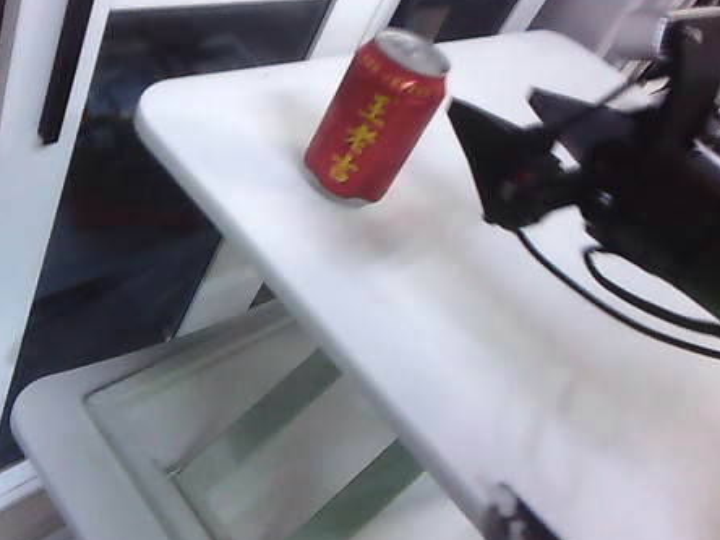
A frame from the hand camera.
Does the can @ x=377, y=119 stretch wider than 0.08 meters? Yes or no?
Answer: No.
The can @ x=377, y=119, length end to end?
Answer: 0.121 meters.
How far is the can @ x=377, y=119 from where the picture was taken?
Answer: 0.469 meters.
